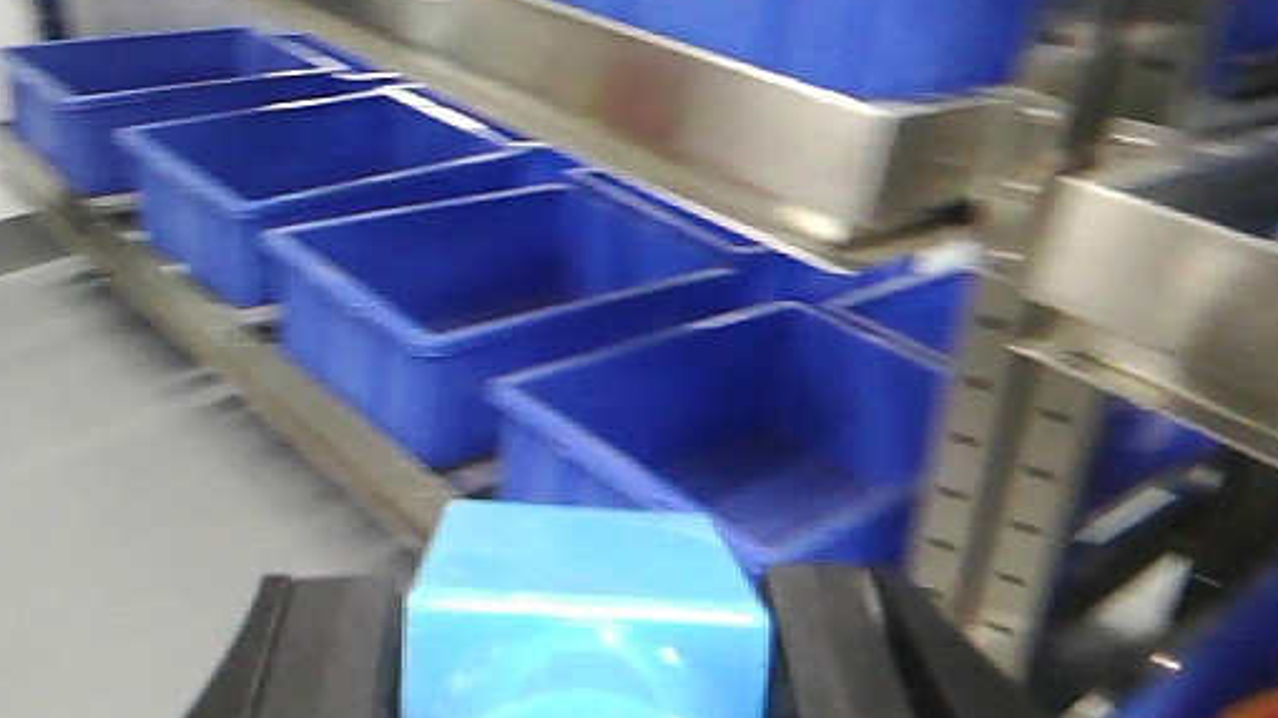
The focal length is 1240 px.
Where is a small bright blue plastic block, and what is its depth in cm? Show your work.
Position in the image: (536, 598)
Edge pixels: (405, 650), (769, 650)
Span in pixels = 769 − 405 = 364 px
True span ≈ 3.1 cm
Depth = focal length × true span ÷ span in pixels = 1240 × 3.1 ÷ 364 = 10.6 cm
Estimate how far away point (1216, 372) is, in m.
0.616
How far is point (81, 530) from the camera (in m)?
1.829
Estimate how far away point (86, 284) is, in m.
2.461
